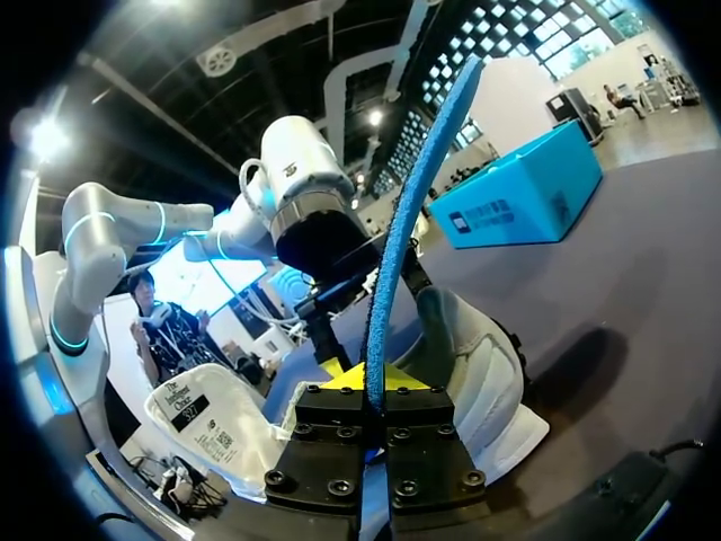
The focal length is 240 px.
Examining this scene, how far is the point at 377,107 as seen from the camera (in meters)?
5.74

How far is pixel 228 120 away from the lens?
3416mm

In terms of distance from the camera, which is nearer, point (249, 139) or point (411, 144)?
point (249, 139)

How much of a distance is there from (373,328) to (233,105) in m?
5.51

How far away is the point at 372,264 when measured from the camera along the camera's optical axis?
220 millimetres

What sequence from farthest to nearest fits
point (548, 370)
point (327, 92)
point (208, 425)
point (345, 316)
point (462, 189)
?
point (327, 92)
point (345, 316)
point (462, 189)
point (548, 370)
point (208, 425)

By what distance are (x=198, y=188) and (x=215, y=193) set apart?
0.57 m

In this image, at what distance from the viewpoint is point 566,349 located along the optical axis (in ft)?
0.48

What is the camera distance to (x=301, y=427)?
2.60 inches

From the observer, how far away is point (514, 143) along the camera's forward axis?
14.122 ft

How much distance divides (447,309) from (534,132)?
234.38 inches

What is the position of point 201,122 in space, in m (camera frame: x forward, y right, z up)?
(2.954, -3.477, 3.072)

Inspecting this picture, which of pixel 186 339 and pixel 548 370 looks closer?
pixel 548 370

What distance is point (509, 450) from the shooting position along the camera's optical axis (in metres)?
0.10

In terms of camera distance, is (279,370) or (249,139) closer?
(279,370)

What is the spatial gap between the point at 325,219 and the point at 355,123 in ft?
23.95

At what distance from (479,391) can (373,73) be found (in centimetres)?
674.1

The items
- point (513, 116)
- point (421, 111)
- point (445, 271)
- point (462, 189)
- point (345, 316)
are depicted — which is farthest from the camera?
point (421, 111)

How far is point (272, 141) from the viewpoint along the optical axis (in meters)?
0.28

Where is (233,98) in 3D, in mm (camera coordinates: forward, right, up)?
(3051, -2836, 3549)

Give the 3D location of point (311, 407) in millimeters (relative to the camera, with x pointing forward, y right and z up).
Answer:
(73, -23, -46)

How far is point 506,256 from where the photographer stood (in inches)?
14.91

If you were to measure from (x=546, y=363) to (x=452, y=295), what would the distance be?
12.4 centimetres
